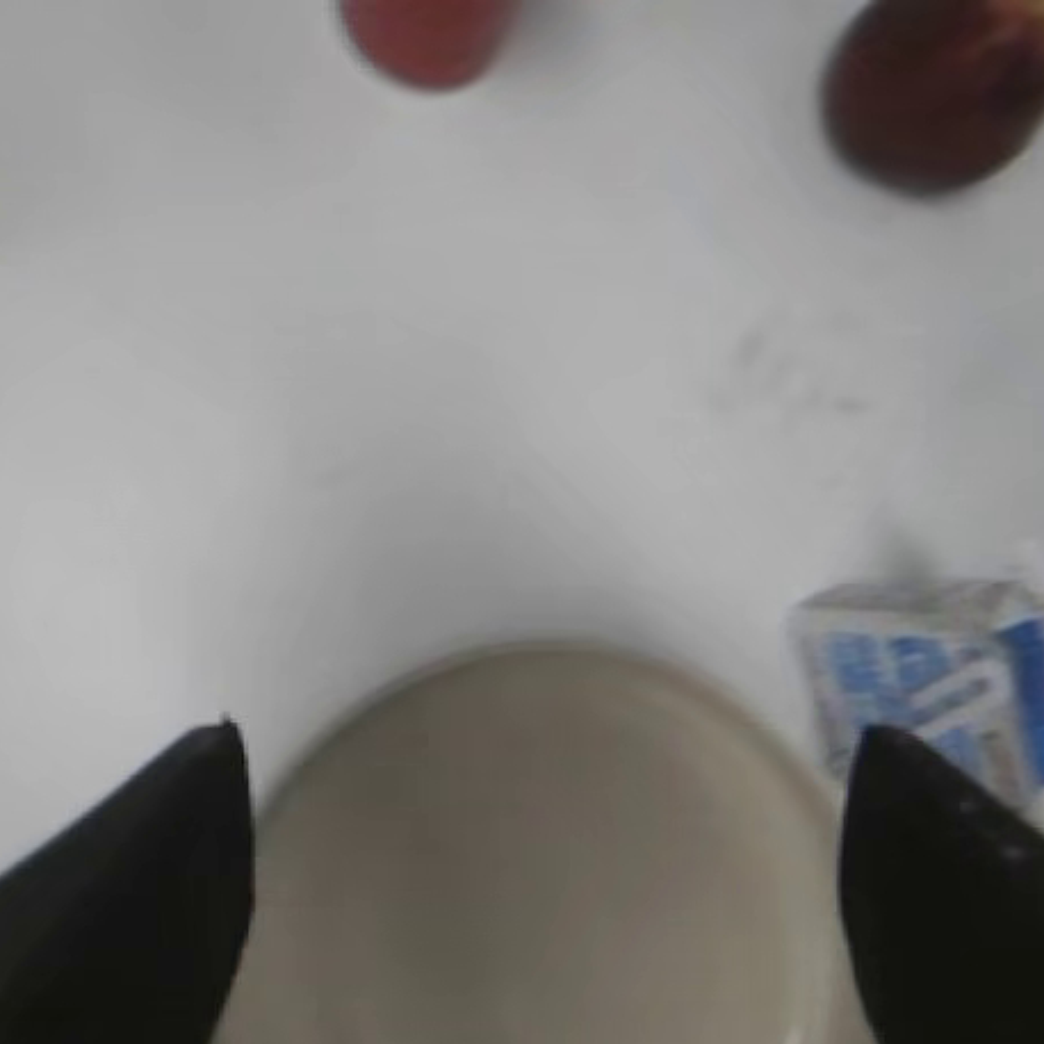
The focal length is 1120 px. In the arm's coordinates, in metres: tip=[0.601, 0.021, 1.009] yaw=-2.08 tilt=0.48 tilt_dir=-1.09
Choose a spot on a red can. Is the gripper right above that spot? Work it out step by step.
Red can: at (434, 44)
Where the gripper would land: (323, 634)
Gap right in the image ≈ 0.027 m
Gap up in the image ≈ 0.175 m
Image right, in the arm's axes = (cos(yaw), sin(yaw)) = (cos(-2.08), sin(-2.08)) = (-0.487, -0.873)
Image up, in the arm's axes = (-sin(yaw), cos(yaw)) = (0.873, -0.487)
Move = gap right · image right + gap up · image up = 0.027 · (-0.487, -0.873) + 0.175 · (0.873, -0.487) = (0.140, -0.109) m
Target = tip + move = (0.601, 0.021) + (0.140, -0.109) = (0.741, -0.088) m
Distance to move = √(0.140² + (-0.109)²) = 0.177 m
Lined up (within 0.02 m)? 0.177 ≥ 0.02, so no
